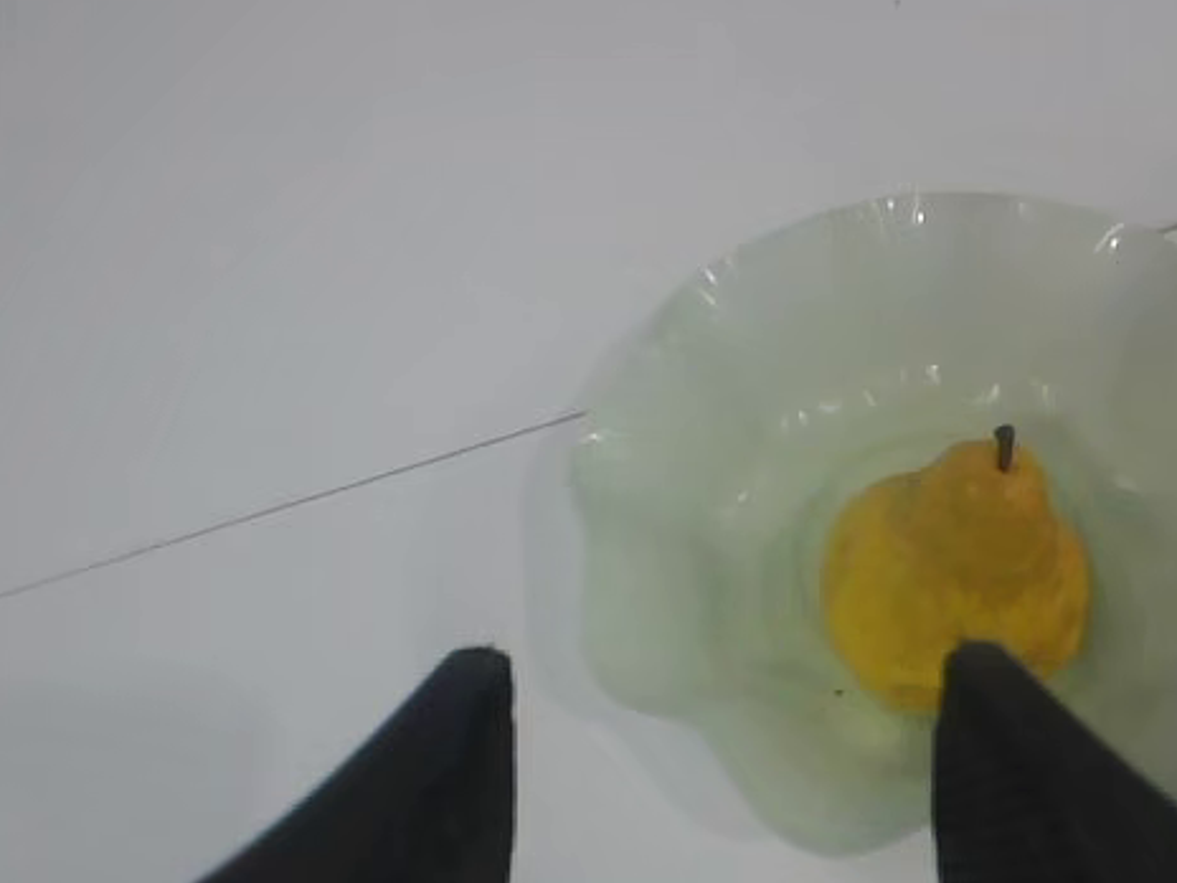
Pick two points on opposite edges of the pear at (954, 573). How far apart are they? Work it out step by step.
True span ≈ 7.4 cm
Opposite edges: (824, 613), (1079, 536)
Span in pixels = √((1079 − 824)² + (613 − 536)²) = 266 px
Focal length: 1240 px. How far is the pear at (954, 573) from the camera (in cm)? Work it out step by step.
Distance from the camera = focal length × true span / span in pixels = 1240 × 7.4 / 266 = 34.5 cm
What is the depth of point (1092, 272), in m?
0.402
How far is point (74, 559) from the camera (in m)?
0.468
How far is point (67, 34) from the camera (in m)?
0.680
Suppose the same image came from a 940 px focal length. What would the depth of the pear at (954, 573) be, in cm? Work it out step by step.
Distance from the camera = focal length × true span / span in pixels = 940 × 7.4 / 266 = 26.2 cm
